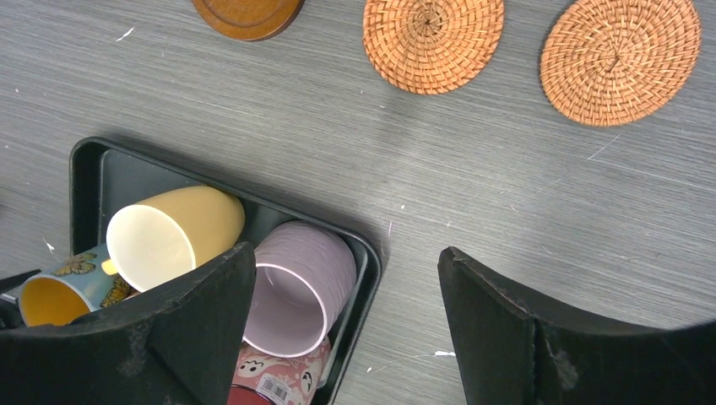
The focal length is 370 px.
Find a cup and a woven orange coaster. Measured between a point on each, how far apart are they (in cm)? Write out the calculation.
Cup: pixel (304, 256), depth ≈ 30.3 cm
Woven orange coaster: pixel (431, 38), depth ≈ 28.5 cm
Offset across the image ≈ 20.1 cm
Depth offset = 30.3 − 28.5 = 1.8 cm
Distance = √(offset across the image² + depth offset²) = √(20.1² + 1.8²) = 20.2 cm
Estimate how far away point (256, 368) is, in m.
0.308
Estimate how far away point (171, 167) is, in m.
0.354
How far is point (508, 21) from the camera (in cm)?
27.4
